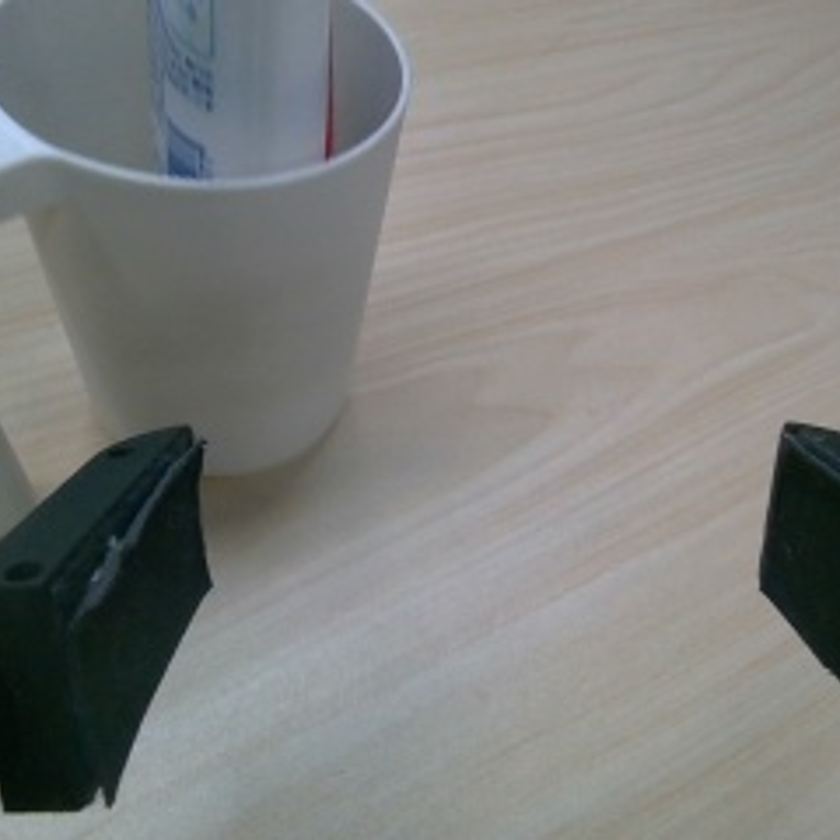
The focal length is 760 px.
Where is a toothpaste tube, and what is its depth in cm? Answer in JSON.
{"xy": [243, 50], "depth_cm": 11.6}
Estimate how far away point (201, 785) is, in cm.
15.9
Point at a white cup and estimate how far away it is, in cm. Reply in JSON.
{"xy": [211, 271], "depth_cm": 13.5}
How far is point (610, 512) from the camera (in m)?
0.21
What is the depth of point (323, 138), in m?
0.14
